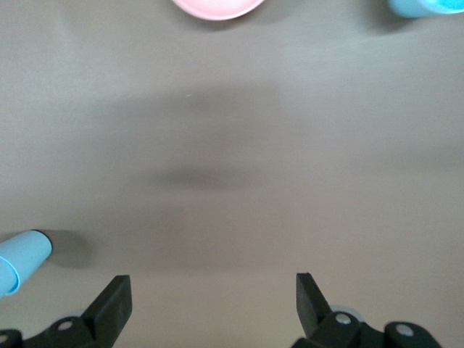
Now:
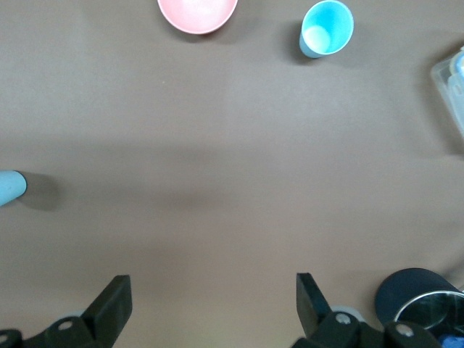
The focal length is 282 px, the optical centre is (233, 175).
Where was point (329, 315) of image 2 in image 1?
on the gripper
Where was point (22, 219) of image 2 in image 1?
[57, 278]
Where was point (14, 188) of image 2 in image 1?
[37, 256]
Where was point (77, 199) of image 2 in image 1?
[110, 252]
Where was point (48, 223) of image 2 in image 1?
[86, 280]
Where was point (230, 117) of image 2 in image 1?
[288, 130]
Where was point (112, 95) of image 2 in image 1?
[125, 124]
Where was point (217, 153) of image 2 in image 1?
[275, 180]
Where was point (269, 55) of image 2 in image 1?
[338, 28]
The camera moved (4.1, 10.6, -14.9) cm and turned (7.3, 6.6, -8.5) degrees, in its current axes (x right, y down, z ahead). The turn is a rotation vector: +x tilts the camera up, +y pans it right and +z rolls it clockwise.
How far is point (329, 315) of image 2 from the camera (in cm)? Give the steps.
Same point in image 1: it moves with the camera, so can't triangulate
Depth: about 10.7 cm
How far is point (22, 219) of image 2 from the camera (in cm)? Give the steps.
Same point in image 1: (57, 278)
Lens distortion: small
Without the rotation = (57, 278) rotated by (-7.3, -6.6, 8.5) degrees = (-22, 298)
Disparity in y = 298 - 219 = 79 px
Pixels from centre = 298 - 175 = 123 px
Depth = (focal length * move down - pixels from centre * move ahead) / disparity = (282 * 10.6 - 123 * (-14.9)) / 79 = (2989.2 - (-1832.7)) / 79 = 4821.9 / 79 = 61.0 cm
